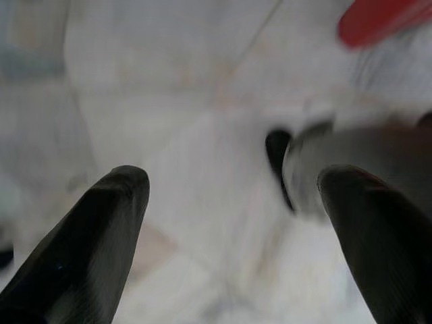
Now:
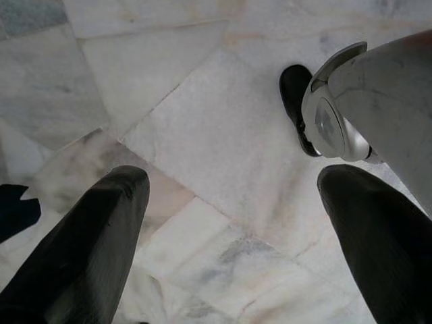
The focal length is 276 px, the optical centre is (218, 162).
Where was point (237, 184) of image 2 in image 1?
[222, 238]
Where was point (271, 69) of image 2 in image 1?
[258, 130]
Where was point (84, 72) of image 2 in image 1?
[78, 122]
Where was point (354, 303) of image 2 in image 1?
out of view
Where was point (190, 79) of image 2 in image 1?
[181, 135]
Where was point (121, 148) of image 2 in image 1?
hidden
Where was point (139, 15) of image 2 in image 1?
[136, 75]
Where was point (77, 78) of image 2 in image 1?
[70, 127]
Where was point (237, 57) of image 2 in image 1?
[227, 117]
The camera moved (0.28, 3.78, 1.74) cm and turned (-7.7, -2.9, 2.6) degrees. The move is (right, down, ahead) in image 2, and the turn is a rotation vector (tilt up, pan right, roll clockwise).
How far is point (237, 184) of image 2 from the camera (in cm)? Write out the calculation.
Match in image 1: (222, 238)
Lens distortion: small
Without the rotation = (222, 238) rotated by (7.7, 2.9, -2.6) degrees = (238, 199)
Shift in y = 199 − 184 = 15 px
Pixels from centre = 199 − 162 = 37 px
Depth = (focal length × move down − pixels from centre × move ahead) / shift = (276 × 3.78 − 37 × 1.74) / 15 = (1043.28 − 64.38) / 15 = 978.9 / 15 = 65.3 cm
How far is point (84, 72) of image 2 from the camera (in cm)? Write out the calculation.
Match in image 1: (78, 122)
Lens distortion: small
Without the rotation = (78, 122) rotated by (7.7, 2.9, -2.6) degrees = (89, 91)
Shift in y = 91 − 72 = 19 px
Pixels from centre = 91 − 162 = -71 px
Depth = (focal length × move down − pixels from centre × move ahead) / shift = (276 × 3.78 − (-71) × 1.74) / 19 = (1043.28 − (-123.54)) / 19 = 1166.82 / 19 = 61.4 cm
